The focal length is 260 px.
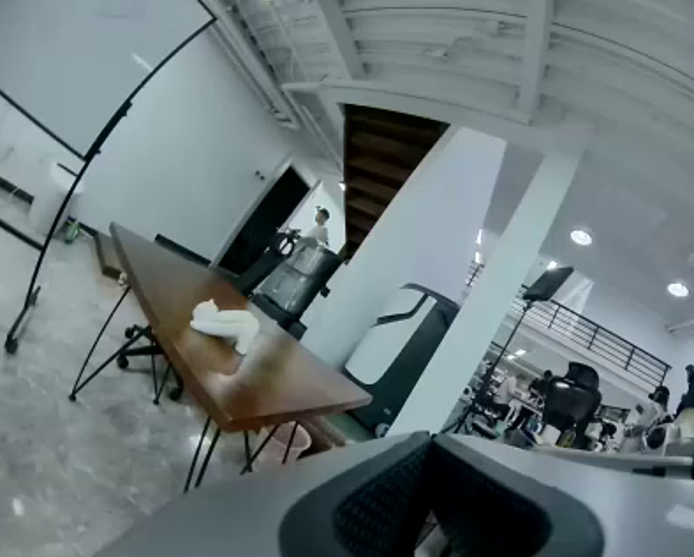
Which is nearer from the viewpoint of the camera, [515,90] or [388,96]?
[515,90]

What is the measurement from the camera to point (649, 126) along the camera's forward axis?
0.92m

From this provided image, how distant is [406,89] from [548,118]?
122.7 centimetres

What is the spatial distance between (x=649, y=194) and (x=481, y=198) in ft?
7.19

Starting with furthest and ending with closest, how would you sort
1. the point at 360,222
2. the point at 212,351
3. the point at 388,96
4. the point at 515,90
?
1. the point at 360,222
2. the point at 388,96
3. the point at 515,90
4. the point at 212,351

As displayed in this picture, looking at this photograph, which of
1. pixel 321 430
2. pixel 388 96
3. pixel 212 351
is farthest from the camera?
pixel 388 96

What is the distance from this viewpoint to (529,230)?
121.9 cm

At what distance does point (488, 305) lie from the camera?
1.18 metres

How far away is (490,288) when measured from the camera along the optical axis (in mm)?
1204

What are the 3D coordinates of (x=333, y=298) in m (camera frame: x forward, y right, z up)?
(1.827, -0.091, -0.135)

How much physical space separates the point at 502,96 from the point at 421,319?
1874mm

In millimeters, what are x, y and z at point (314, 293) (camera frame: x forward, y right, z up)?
(3001, -359, -161)

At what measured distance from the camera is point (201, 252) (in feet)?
12.97

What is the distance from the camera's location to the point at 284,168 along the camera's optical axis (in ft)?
14.24

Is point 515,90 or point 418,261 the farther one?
point 418,261

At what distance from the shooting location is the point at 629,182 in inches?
49.70

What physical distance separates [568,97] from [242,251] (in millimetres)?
4498

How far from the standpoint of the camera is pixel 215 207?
3.86 m

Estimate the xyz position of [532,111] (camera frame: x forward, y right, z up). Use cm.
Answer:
(143.7, 121.4, 125.0)

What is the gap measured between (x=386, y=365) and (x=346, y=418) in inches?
18.01

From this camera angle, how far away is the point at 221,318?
639 millimetres

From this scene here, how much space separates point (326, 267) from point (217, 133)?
7.804ft
